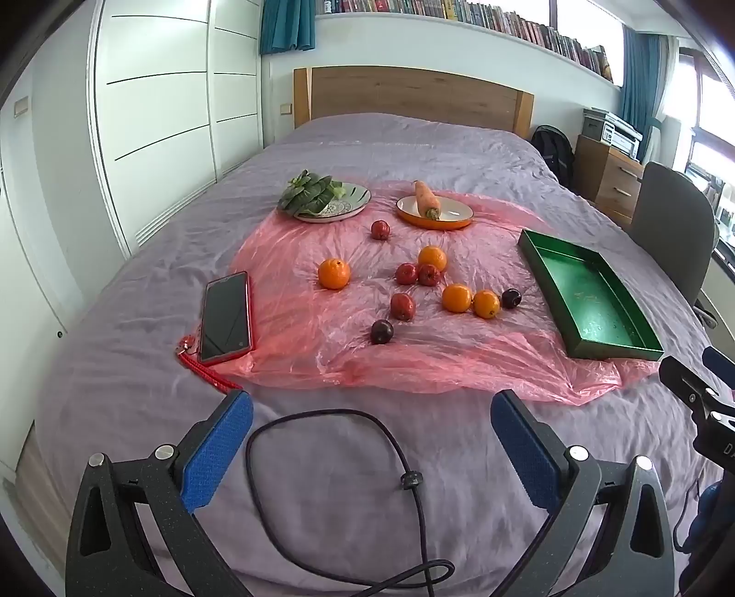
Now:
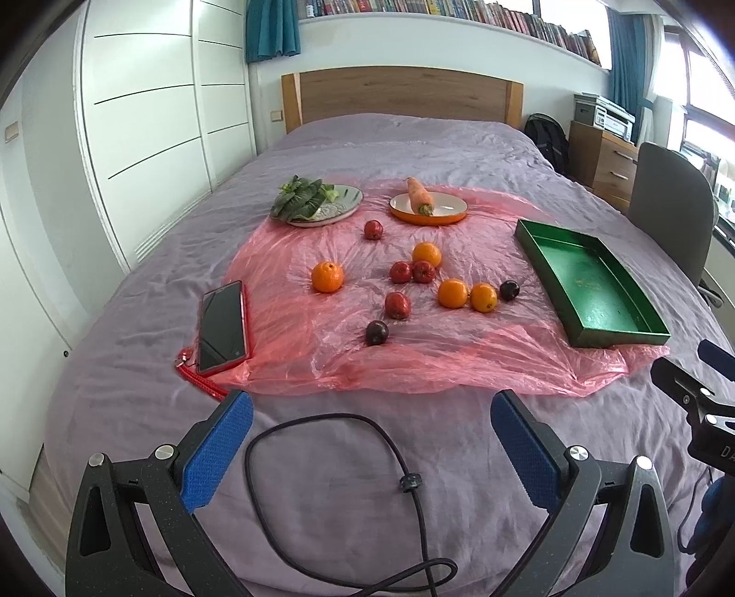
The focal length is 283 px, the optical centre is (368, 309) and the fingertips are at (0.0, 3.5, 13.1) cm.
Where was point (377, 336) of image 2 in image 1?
[382, 335]
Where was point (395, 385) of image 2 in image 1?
[400, 384]
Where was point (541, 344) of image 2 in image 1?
[540, 352]
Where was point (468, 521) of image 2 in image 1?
[465, 520]
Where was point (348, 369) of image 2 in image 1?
[353, 366]
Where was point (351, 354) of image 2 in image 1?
[356, 351]
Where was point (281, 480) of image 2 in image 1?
[281, 474]
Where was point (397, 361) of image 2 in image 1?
[401, 360]
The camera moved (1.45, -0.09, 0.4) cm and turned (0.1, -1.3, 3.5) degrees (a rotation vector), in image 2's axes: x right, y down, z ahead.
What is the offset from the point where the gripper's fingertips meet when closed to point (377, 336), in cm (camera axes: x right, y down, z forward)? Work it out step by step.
Same point in image 1: (382, 335)
Lens distortion: small
Without the rotation = (382, 335) rotated by (-0.1, 1.3, -3.5) degrees = (390, 334)
Parallax in x = 390 − 377 = 13 px
Pixels from centre = 390 − 368 = 22 px
Depth = (focal length × move right − pixels from centre × move ahead) / parallax = (283 × 1.45 − 22 × 0.4) / 13 = (410.35 − 8.8) / 13 = 401.55 / 13 = 30.9 cm
Right of the camera = (x − centre x) × depth / focal length = (377 − 368) × 30.9 / 283 = 1.0 cm
Down from the camera = (y − centre y) × depth / focal length = (336 − 309) × 30.9 / 283 = 2.9 cm
From the fingertips = (right, down, depth) − fingertips = (1.0, 2.9, 30.9) − (0.0, 3.5, 13.1) = (1.0, -0.6, 17.8) cm
Between the fingers? no
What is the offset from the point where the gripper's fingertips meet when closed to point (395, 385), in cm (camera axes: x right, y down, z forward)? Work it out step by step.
Same point in image 1: (400, 384)
Lens distortion: small
Without the rotation = (400, 384) rotated by (-0.1, 1.3, -3.5) degrees = (411, 382)
Parallax in x = 411 − 395 = 16 px
Pixels from centre = 411 − 368 = 43 px
Depth = (focal length × move right − pixels from centre × move ahead) / parallax = (283 × 1.45 − 43 × 0.4) / 16 = (410.35 − 17.2) / 16 = 393.15 / 16 = 24.6 cm
Right of the camera ≈ 2.4 cm
Down from the camera ≈ 6.8 cm
From the fingertips = (right, down, depth) − fingertips = (2.4, 6.8, 24.6) − (0.0, 3.5, 13.1) = (2.4, 3.3, 11.5) cm
Between the fingers? no
